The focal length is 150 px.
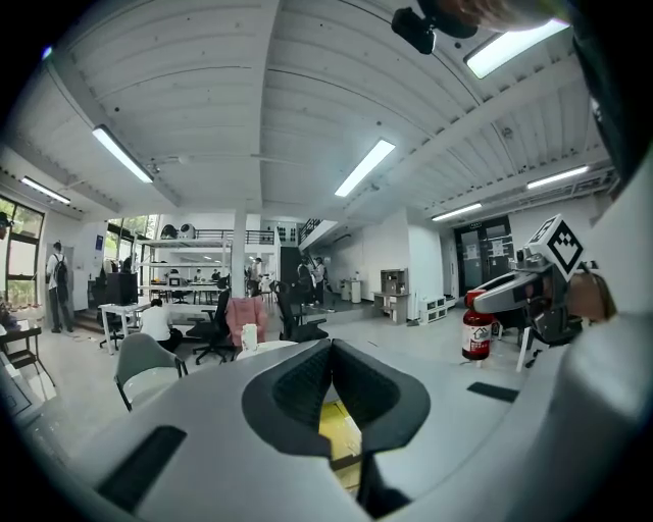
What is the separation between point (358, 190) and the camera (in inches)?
113.79

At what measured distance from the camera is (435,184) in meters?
2.458

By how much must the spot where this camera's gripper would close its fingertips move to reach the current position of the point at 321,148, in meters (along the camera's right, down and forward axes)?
(-0.114, -1.595, 1.682)

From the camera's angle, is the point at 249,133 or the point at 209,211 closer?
the point at 249,133

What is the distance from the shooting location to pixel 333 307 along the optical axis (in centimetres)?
424.6

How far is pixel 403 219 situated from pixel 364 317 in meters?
2.742

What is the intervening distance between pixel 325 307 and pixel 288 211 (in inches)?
107.50

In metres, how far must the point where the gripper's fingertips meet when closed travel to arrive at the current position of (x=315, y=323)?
1.901

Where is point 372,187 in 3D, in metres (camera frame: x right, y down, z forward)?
(0.671, -1.189, 2.223)

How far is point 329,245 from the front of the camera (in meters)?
5.989

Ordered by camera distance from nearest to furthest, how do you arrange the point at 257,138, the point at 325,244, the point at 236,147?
the point at 257,138, the point at 236,147, the point at 325,244

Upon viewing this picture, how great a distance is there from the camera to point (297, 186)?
8.844ft

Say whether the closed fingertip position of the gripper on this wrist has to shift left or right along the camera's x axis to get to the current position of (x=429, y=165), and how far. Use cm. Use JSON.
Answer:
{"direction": "right", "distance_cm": 157.8}

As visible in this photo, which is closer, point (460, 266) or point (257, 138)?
point (257, 138)

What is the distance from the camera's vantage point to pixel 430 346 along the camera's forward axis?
2.137 meters

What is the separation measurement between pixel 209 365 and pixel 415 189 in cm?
457.9

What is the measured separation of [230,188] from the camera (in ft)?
8.210

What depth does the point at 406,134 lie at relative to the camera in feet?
4.808

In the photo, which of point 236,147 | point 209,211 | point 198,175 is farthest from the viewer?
point 209,211

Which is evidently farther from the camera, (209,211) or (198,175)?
(209,211)

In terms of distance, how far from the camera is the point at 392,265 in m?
3.951

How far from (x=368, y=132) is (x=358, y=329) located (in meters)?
3.527

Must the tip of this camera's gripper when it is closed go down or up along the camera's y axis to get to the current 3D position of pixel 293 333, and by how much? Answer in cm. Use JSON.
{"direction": "down", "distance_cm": 79.7}

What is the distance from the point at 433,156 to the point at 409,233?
83.24 inches

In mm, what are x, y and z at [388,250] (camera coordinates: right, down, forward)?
(1591, -351, 4058)

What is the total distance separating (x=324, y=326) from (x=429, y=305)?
8.268ft

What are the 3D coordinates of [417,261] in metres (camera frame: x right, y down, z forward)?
(2.179, -0.041, 3.536)
